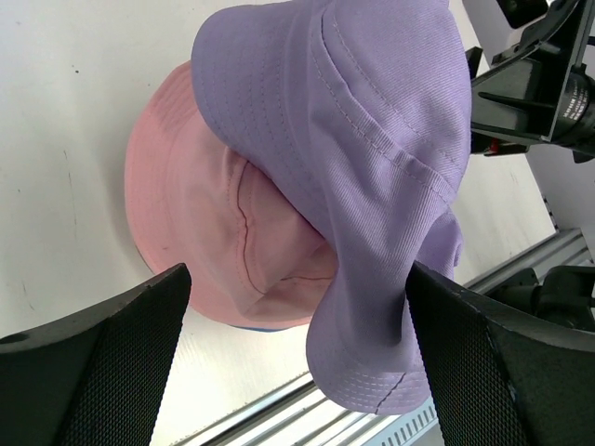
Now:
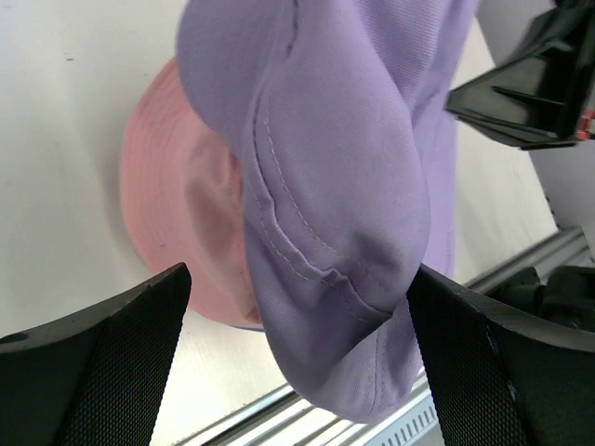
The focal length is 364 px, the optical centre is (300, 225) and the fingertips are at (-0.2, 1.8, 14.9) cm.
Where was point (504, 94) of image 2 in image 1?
[492, 99]
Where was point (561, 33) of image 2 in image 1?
[548, 35]
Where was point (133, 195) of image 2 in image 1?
[137, 200]
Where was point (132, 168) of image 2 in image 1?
[137, 175]
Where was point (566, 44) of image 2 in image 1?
[554, 45]
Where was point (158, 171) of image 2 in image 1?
[161, 178]
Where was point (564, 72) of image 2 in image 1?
[556, 75]
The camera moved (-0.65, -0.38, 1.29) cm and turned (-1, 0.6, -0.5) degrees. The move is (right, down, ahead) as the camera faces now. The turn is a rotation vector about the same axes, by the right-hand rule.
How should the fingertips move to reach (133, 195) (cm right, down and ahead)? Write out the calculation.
Same point in image 1: (137, 200)
Lens distortion: small
Without the rotation = (137, 200) rotated by (1, -0.6, 0.5) degrees = (132, 192)
Parallax in y = 192 - 195 = -3 px, too small to triangulate
Depth ≈ 27.2 cm
Right of the camera = (x - centre x) × depth / focal length = (133 - 300) × 27.2 / 364 = -12.5 cm
Down from the camera = (y - centre y) × depth / focal length = (195 - 225) × 27.2 / 364 = -2.2 cm
From the fingertips = (right, down, depth) - fingertips = (-12.5, -2.2, 27.2) - (-0.2, 1.8, 14.9) = (-12.3, -4.0, 12.3) cm
If I closed now, would that point be between the fingertips? no
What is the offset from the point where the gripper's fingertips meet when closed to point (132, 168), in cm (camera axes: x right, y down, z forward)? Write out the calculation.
Same point in image 1: (137, 175)
Lens distortion: small
Without the rotation = (137, 175) rotated by (1, -0.6, 0.5) degrees = (132, 167)
Parallax in y = 167 - 168 = -1 px, too small to triangulate
Depth ≈ 26.5 cm
Right of the camera = (x - centre x) × depth / focal length = (132 - 300) × 26.5 / 364 = -12.2 cm
Down from the camera = (y - centre y) × depth / focal length = (168 - 225) × 26.5 / 364 = -4.1 cm
From the fingertips = (right, down, depth) - fingertips = (-12.2, -4.1, 26.5) - (-0.2, 1.8, 14.9) = (-12.0, -5.9, 11.6) cm
If I closed now, would that point be between the fingertips? no
